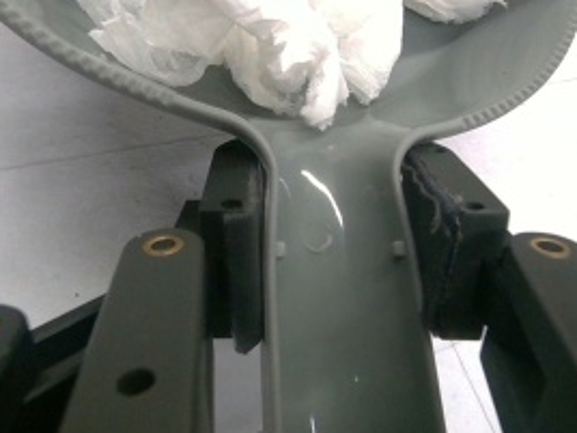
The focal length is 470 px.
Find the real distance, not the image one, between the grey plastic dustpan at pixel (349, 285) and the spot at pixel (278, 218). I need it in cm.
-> 1.9 centimetres
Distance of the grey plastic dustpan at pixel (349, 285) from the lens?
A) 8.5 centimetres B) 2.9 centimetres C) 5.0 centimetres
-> A
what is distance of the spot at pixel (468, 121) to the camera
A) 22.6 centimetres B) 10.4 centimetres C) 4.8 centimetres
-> B
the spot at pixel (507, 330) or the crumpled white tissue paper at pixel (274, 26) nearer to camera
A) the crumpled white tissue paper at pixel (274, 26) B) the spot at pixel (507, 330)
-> B
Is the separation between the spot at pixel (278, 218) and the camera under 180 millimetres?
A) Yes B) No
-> A
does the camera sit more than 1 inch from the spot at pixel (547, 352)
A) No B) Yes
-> B
